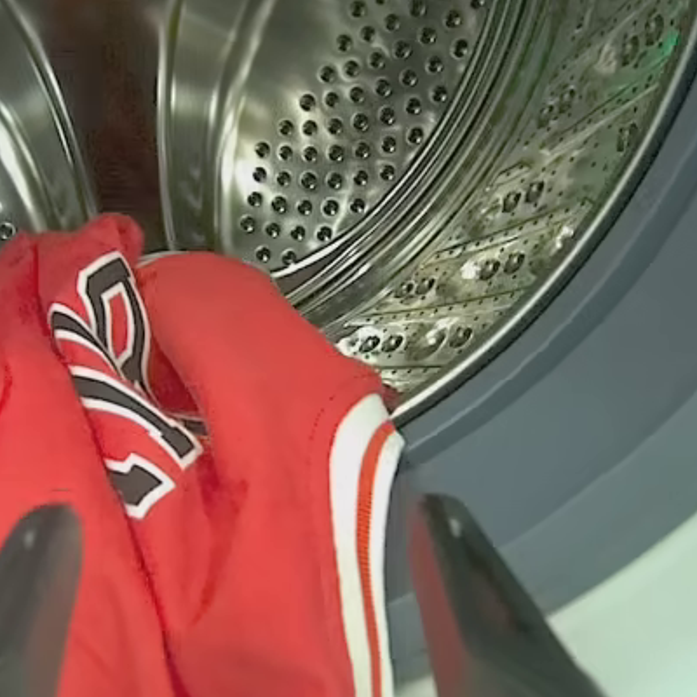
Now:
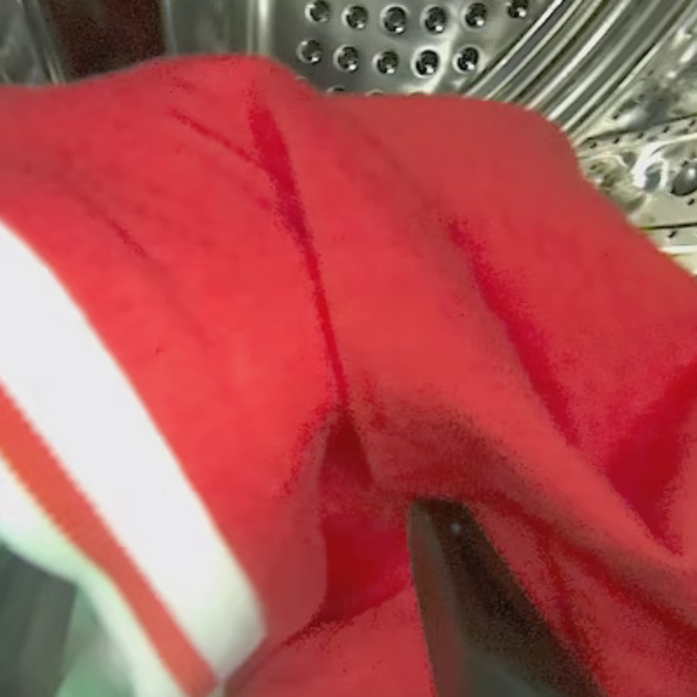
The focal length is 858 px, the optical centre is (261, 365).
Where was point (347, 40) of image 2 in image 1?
[278, 193]
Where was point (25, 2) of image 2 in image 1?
[74, 167]
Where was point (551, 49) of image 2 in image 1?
[409, 200]
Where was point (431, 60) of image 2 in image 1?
[333, 205]
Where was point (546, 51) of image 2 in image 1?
[406, 201]
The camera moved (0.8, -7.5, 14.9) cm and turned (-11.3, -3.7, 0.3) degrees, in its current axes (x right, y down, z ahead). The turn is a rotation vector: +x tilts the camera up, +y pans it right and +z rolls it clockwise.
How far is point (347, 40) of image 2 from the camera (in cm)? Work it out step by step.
In image 1: (278, 193)
Lens distortion: small
Without the rotation = (278, 193) rotated by (11.3, 3.7, -0.3) degrees = (335, 6)
Parallax in y = 6 - 40 = -34 px
Pixels from centre = 6 - 365 = -359 px
Depth = (focal length × move down - pixels from centre × move ahead) / parallax = (858 × (-7.5) - (-359) × 14.9) / (-34) = (-6435 - (-5349.1)) / (-34) = -1085.9 / (-34) = 31.9 cm
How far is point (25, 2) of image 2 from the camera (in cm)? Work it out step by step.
In image 1: (74, 167)
Lens distortion: small
Without the rotation = (74, 167) rotated by (11.3, 3.7, -0.3) degrees = (119, -18)
Parallax in x = 119 - 25 = 94 px
Pixels from centre = 119 - 261 = -142 px
Depth = (focal length × move right - pixels from centre × move ahead) / parallax = (858 × 0.8 - (-142) × 14.9) / 94 = (686.4 - (-2115.8)) / 94 = 2802.2 / 94 = 29.8 cm
